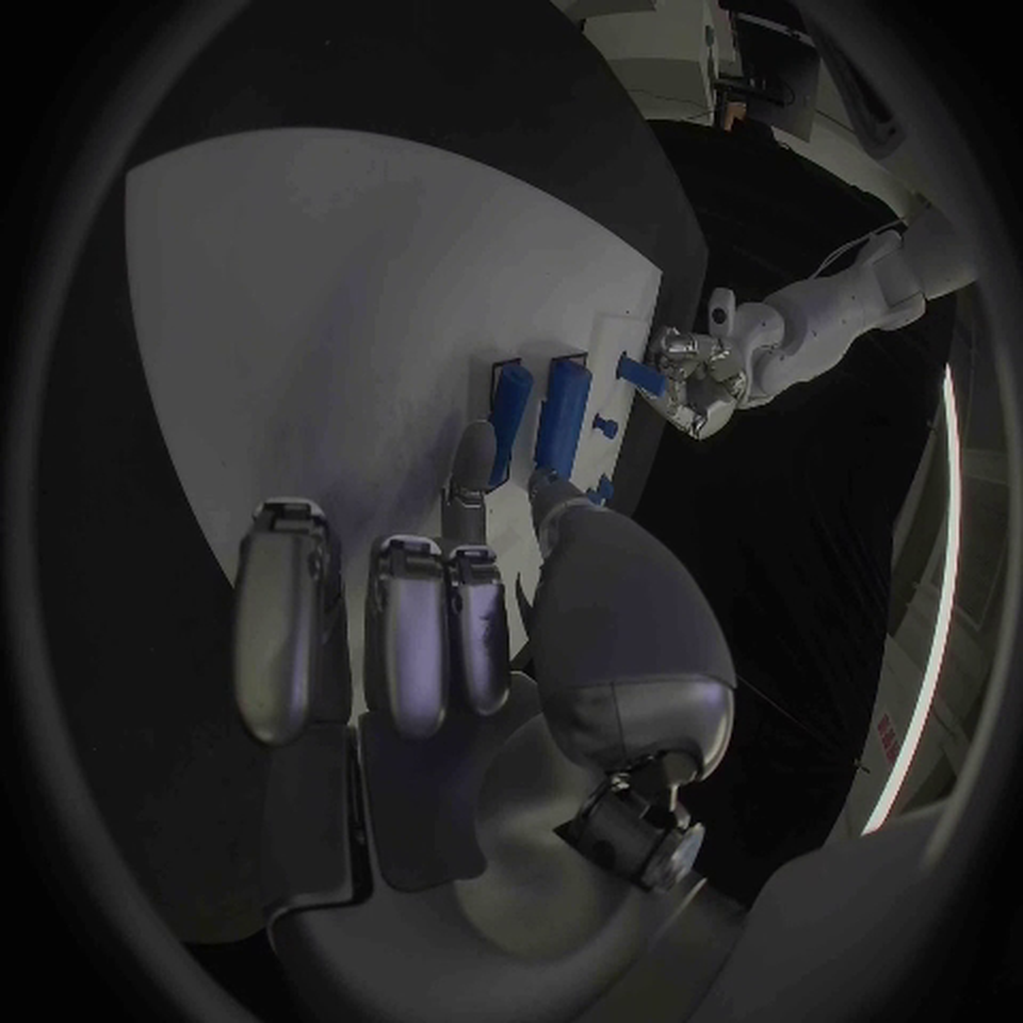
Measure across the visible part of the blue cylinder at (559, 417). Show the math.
Actual size ≈ 2.3 cm
Edge pixels: (541, 414), (583, 423)
Size in pixels = √((583 - 541)² + (423 - 414)²) = 43 px
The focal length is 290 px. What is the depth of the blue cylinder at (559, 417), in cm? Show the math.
Depth = focal length · actual size / size in pixels = 290 · 2.3 / 43 = 15.5 cm
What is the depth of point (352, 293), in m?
0.071
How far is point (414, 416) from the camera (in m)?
0.108
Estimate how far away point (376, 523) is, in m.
0.113
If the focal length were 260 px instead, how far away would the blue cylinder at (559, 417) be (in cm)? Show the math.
Depth = focal length · actual size / size in pixels = 260 · 2.3 / 43 = 13.9 cm
